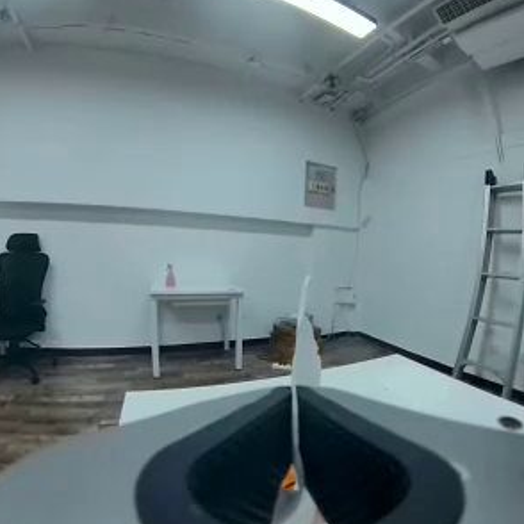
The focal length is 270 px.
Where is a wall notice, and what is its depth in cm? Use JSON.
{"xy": [318, 186], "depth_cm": 284.1}
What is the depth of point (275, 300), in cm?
276.8
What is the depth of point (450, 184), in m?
2.119
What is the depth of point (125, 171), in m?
1.999
